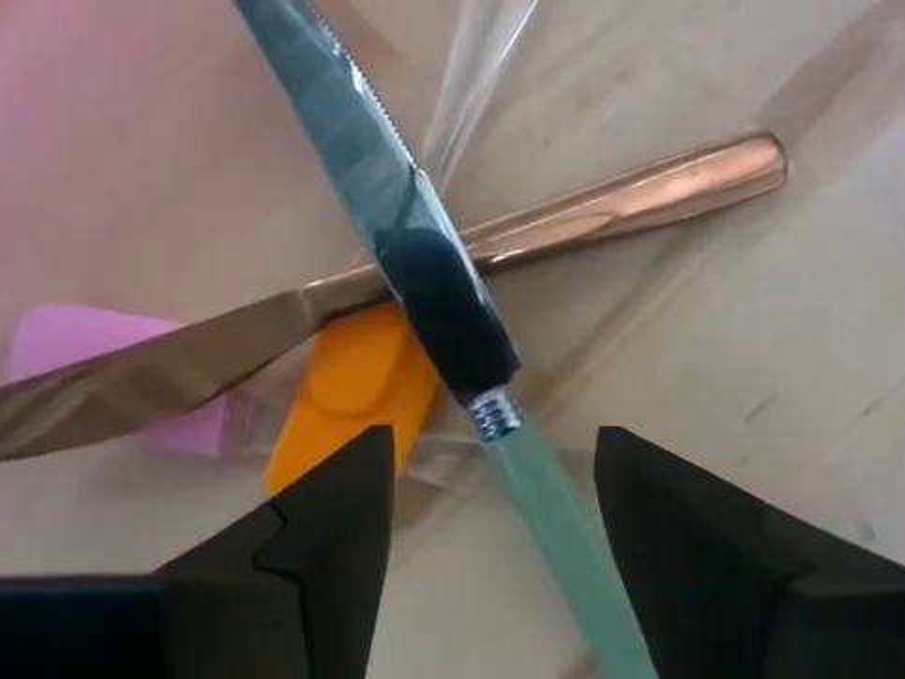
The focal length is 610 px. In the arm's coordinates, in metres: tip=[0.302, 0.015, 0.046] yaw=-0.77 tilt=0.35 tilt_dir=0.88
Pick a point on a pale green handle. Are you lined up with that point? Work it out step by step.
Pale green handle: pixel (559, 538)
Where the gripper would land: (490, 429)
Error right in the image ≈ 0.018 m
Error up in the image ≈ -0.027 m
Image right, in the arm's axes = (cos(yaw), sin(yaw)) = (cos(-0.77), sin(-0.77)) = (0.718, -0.696)
Image up, in the arm's axes = (-sin(yaw), cos(yaw)) = (0.696, 0.718)
Move = error right · image right + error up · image up = 0.018 · (0.718, -0.696) + (-0.027) · (0.696, 0.718) = (-0.006, -0.032) m
Goal = tip + move = (0.302, 0.015) + (-0.006, -0.032) = (0.296, -0.017) m
Distance to move = √((-0.006)² + (-0.032)²) = 0.033 m
Lined up (within 0.02 m)? 0.033 ≥ 0.02, so no
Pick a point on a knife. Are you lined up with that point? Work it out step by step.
Knife: pixel (396, 225)
Where the gripper would land: (490, 429)
Error right in the image ≈ -0.019 m
Error up in the image ≈ 0.044 m
Image right, in the arm's axes = (cos(yaw), sin(yaw)) = (cos(-0.77), sin(-0.77)) = (0.718, -0.696)
Image up, in the arm's axes = (-sin(yaw), cos(yaw)) = (0.696, 0.718)
Move = error right · image right + error up · image up = -0.019 · (0.718, -0.696) + 0.044 · (0.696, 0.718) = (0.017, 0.045) m
Goal = tip + move = (0.302, 0.015) + (0.017, 0.045) = (0.319, 0.060) m
Distance to move = √(0.017² + 0.045²) = 0.048 m
Lined up (within 0.02 m)? 0.048 ≥ 0.02, so no
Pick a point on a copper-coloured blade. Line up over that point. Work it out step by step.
Copper-coloured blade: pixel (304, 300)
Where the gripper would land: (490, 429)
Error right in the image ≈ -0.042 m
Error up in the image ≈ 0.029 m
Image right, in the arm's axes = (cos(yaw), sin(yaw)) = (cos(-0.77), sin(-0.77)) = (0.718, -0.696)
Image up, in the arm's axes = (-sin(yaw), cos(yaw)) = (0.696, 0.718)
Move = error right · image right + error up · image up = -0.042 · (0.718, -0.696) + 0.029 · (0.696, 0.718) = (-0.010, 0.050) m
Goal = tip + move = (0.302, 0.015) + (-0.010, 0.050) = (0.292, 0.065) m
Distance to move = √((-0.010)² + 0.050²) = 0.051 m
Already lined up (within 0.02 m)? 0.051 ≥ 0.02, so no
